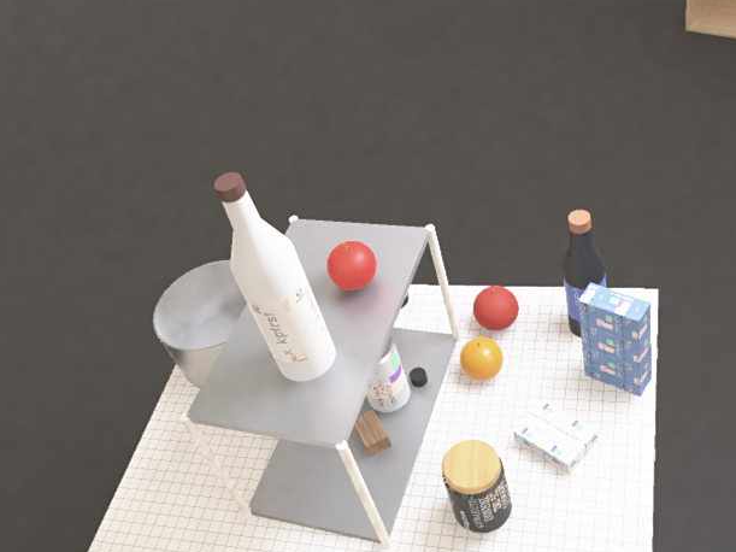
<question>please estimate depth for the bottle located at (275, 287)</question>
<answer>It's 0.98 m away.</answer>
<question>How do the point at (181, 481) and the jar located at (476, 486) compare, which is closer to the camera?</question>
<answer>The jar located at (476, 486), by the look of it.</answer>
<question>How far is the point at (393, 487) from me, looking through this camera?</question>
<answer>I'd estimate 1.24 m.</answer>
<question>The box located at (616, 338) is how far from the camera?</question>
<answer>1.20 m or so.</answer>
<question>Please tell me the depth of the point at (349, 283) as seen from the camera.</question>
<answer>Depth: 1.16 m.</answer>
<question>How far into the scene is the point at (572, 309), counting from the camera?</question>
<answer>I'd say 1.32 m.</answer>
